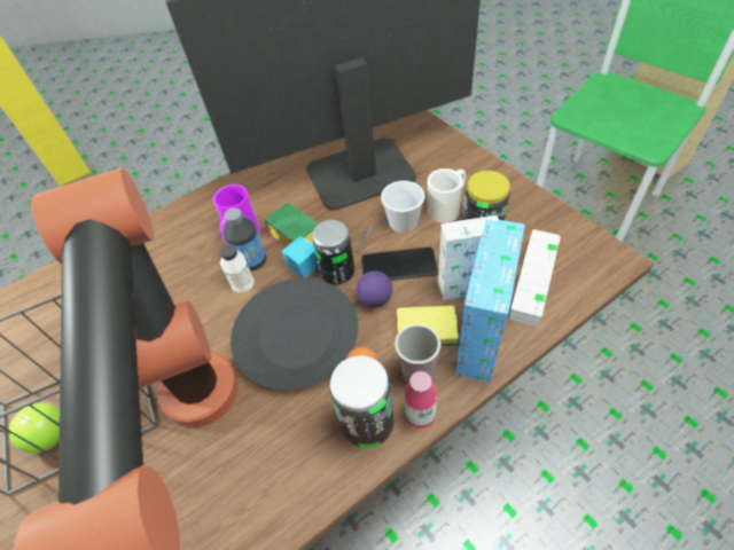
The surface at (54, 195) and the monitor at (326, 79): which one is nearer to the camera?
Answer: Looks like the surface at (54, 195).
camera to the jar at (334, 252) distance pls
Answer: Its depth is about 91.9 centimetres.
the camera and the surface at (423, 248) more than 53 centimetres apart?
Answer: yep
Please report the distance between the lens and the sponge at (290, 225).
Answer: Roughly 105.0 centimetres.
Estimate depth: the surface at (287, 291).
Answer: 98.3 centimetres.
